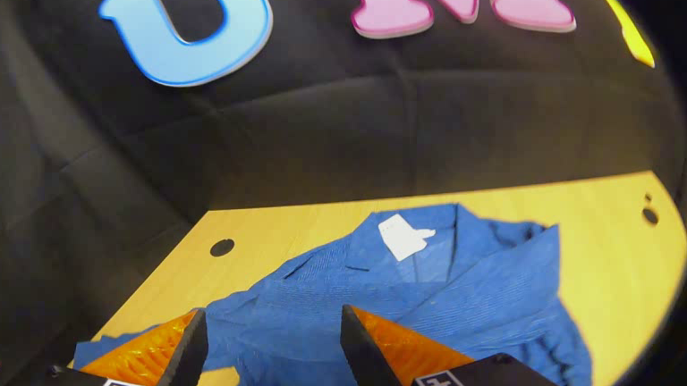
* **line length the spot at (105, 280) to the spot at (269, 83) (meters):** 0.801
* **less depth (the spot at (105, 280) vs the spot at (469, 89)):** spot at (469, 89)
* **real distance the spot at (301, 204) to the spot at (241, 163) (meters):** 0.159
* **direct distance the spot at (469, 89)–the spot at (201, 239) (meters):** 0.623
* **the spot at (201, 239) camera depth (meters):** 0.571
